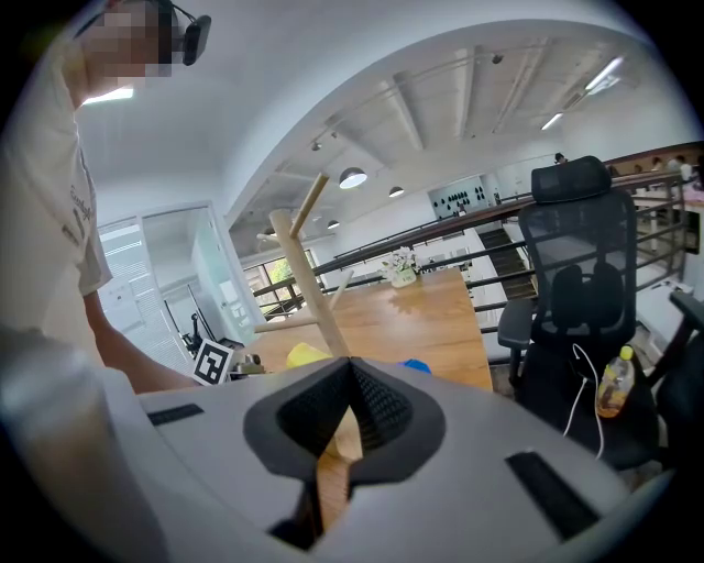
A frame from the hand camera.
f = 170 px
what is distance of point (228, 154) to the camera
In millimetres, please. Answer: 1637 millimetres
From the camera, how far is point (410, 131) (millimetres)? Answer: 3720 millimetres
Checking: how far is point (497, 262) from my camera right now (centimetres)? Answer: 388.9 centimetres
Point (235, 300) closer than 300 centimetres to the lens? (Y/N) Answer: Y
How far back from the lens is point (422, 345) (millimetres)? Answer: 367 millimetres
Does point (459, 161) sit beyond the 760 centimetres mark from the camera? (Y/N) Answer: N
